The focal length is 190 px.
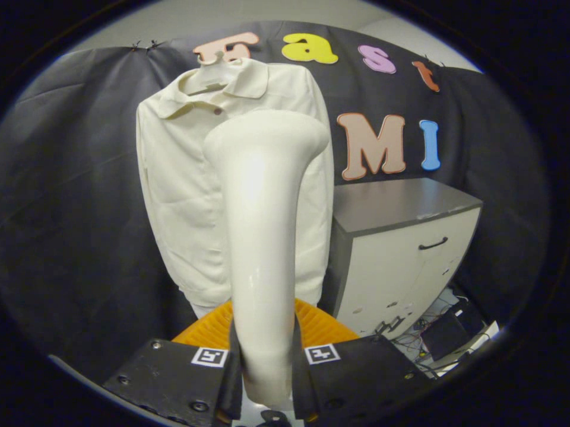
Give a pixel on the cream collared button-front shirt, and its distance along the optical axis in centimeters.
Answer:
(173, 196), 34.2 centimeters

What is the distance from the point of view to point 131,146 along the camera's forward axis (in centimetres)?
42.5

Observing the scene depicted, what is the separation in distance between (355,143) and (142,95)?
0.829m

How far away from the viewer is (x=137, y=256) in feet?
1.461

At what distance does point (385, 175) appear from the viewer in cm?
75.6

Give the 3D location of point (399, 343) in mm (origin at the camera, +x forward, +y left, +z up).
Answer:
(831, -817, -982)

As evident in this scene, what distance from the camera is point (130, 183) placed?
17.12 inches

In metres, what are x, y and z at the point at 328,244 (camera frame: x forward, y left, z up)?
(0.392, -0.091, -0.072)

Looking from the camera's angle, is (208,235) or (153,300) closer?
(208,235)

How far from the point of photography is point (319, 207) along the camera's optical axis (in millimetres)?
358

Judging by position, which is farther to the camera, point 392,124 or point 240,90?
point 392,124

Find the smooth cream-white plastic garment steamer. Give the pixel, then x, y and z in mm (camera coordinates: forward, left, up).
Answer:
(262, 237), at (91, 10, -13)

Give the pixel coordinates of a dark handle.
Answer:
[442, 242]

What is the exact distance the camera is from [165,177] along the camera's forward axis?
32.8cm

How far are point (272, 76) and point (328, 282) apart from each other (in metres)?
0.562

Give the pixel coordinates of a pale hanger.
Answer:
(211, 73)

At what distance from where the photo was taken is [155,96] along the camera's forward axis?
279 millimetres

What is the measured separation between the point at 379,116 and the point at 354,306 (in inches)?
31.18

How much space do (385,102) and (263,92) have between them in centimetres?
63.4

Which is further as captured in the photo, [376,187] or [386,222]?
[376,187]

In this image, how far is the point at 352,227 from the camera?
0.364 meters
